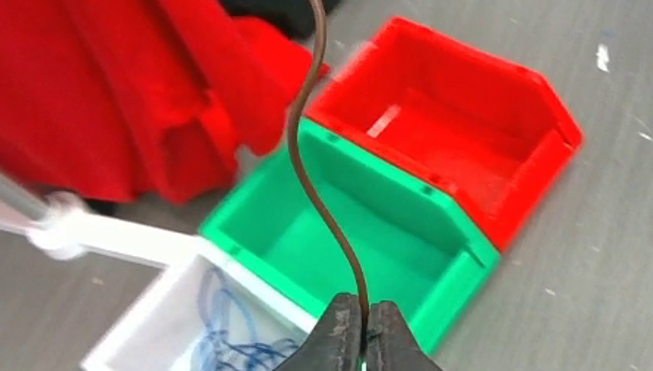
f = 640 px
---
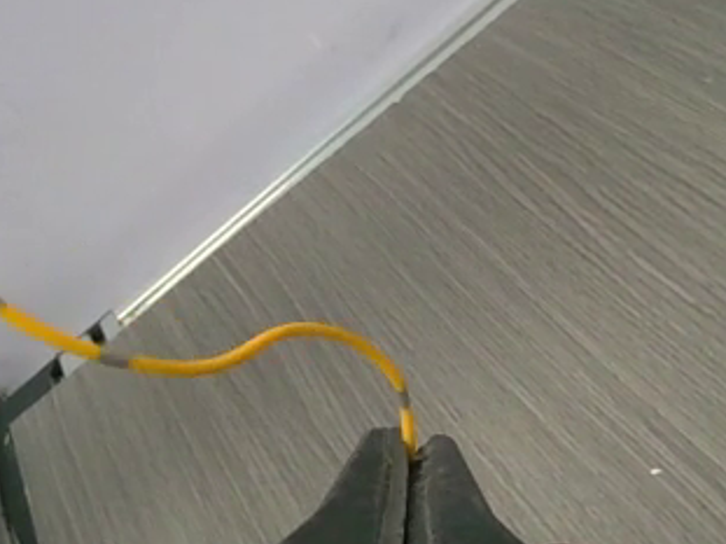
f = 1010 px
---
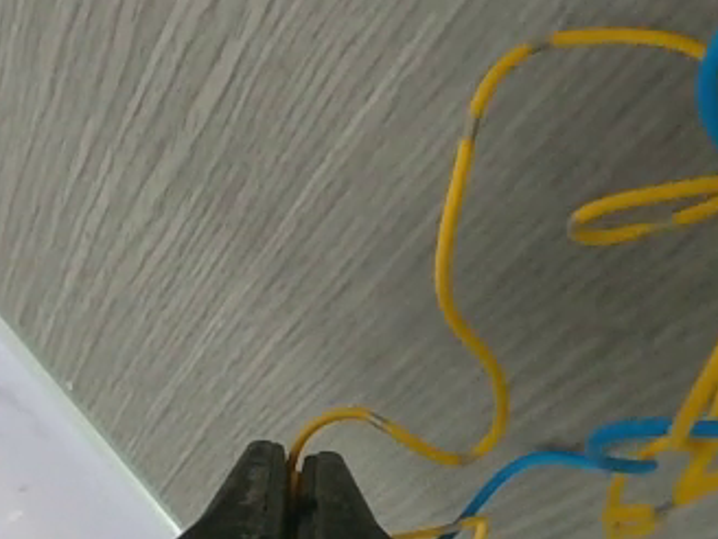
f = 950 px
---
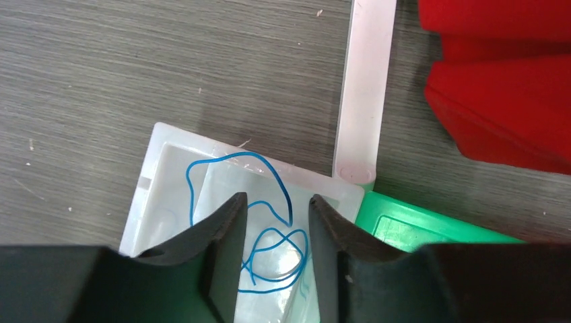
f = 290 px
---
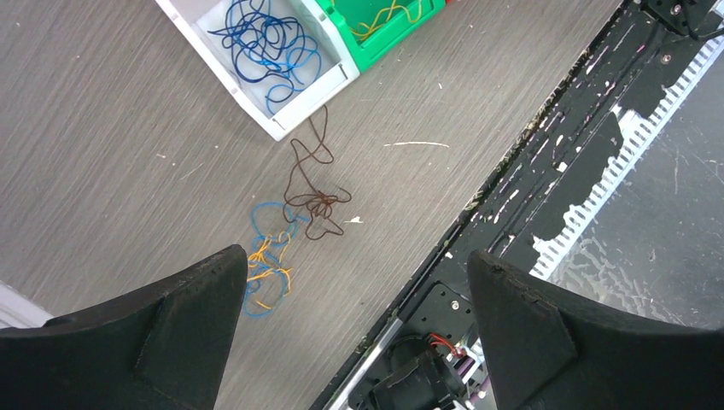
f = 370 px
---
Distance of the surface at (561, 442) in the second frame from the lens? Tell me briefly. It's roughly 33.6 centimetres from the lens.
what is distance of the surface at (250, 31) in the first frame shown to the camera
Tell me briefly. Close to 64.0 centimetres.
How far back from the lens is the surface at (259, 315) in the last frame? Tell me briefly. About 46.2 centimetres.
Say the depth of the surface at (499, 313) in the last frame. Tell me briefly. I'd say 11.3 centimetres.
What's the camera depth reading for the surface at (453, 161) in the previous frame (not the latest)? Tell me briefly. That's 21.9 centimetres.
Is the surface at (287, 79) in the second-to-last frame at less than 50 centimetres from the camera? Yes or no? yes
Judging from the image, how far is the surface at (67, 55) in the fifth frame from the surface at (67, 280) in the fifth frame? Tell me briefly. The distance is about 26.9 centimetres.
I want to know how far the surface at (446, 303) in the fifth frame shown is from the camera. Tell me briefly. It's about 46.5 centimetres away.
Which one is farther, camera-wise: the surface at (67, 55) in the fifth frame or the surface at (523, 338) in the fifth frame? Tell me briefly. That would be the surface at (67, 55) in the fifth frame.
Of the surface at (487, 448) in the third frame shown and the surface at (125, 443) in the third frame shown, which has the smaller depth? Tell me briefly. the surface at (487, 448) in the third frame shown
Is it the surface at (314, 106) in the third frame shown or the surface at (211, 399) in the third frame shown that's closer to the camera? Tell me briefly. the surface at (314, 106) in the third frame shown
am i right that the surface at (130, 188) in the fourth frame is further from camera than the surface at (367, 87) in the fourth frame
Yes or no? yes
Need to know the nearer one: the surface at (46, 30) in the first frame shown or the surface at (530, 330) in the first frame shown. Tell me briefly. The surface at (46, 30) in the first frame shown is nearer the lens.
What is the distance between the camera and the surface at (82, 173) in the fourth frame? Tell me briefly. About 25.1 centimetres from the camera.
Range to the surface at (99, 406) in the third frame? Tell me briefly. Estimated at 25.4 centimetres.
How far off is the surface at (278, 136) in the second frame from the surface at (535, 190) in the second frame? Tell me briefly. Straight line: 22.9 centimetres.
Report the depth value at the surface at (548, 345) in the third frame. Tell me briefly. Close to 14.7 centimetres.
